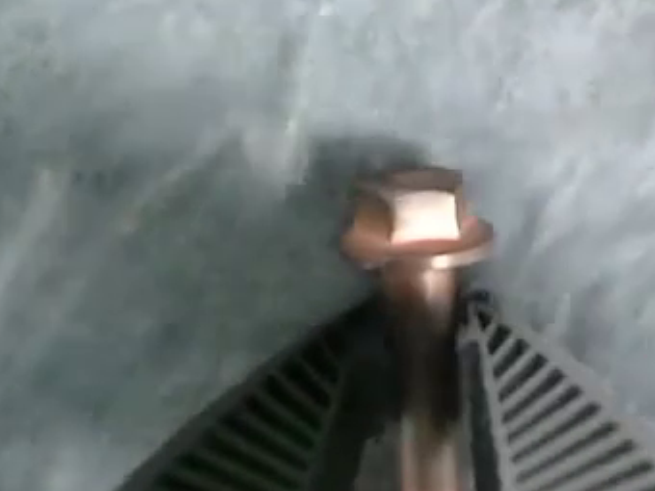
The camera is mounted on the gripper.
Input: What's the distance from my viewpoint to the bolt at (420, 222) in centimetres? Leave out the unit.
Output: 10.4
Input: Distance from the point at (124, 337) to the point at (195, 362) in centimetres? Leave out the unit.
Output: 0.9
Input: Please tell me the depth of the point at (201, 424) as seen from the camera. Answer in centimetres. Leave out the unit.
Output: 10.3
Input: Work out how far the point at (598, 297) is from the camera's viewpoint. Answer in centimetres. Leave out the unit.
Output: 11.0
Input: Distance of the point at (20, 220) from the lens in centimetres? Leave out the unit.
Output: 11.1
Input: Estimate how far from the lens the point at (124, 337) is. Answer in centimetres. Leave out the unit.
Output: 11.5
